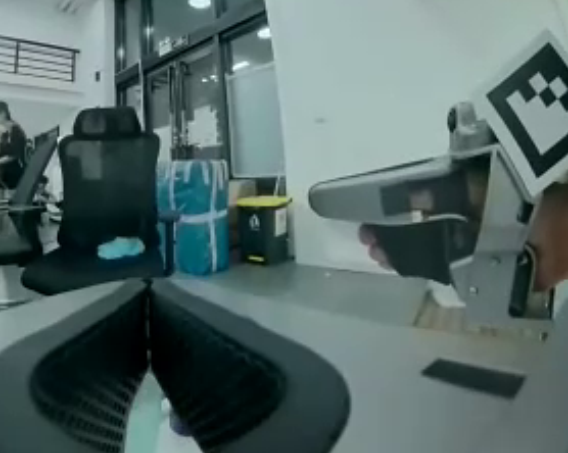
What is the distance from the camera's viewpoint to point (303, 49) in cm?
249.2

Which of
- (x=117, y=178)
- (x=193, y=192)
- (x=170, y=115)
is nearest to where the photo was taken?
(x=117, y=178)

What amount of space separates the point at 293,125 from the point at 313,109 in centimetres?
22.8

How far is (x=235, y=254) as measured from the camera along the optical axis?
9.194ft

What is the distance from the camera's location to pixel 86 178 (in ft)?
3.859

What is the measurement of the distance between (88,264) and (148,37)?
430.4 centimetres

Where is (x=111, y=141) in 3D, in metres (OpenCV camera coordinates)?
(-0.764, -0.365, 1.218)

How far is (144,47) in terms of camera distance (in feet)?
12.568

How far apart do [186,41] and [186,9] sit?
0.585 m

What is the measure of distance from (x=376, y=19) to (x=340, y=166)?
117.6 centimetres

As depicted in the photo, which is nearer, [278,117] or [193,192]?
[193,192]

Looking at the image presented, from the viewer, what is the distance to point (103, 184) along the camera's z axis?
1202mm

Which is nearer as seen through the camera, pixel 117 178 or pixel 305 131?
pixel 117 178

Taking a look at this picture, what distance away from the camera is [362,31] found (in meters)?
2.258

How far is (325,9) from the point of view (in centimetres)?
231.2

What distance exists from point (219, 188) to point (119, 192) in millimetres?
1119

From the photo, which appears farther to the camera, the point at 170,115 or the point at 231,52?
the point at 170,115

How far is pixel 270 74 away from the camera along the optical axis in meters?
3.070

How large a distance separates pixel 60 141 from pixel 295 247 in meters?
2.071

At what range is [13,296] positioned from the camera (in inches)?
56.76

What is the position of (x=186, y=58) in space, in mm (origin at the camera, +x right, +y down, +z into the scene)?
(-1124, -2158, 3476)

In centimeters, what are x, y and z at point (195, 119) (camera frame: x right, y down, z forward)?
(-104.3, -131.5, 360.8)

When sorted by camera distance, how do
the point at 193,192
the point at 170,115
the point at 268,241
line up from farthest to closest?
the point at 170,115 > the point at 268,241 > the point at 193,192
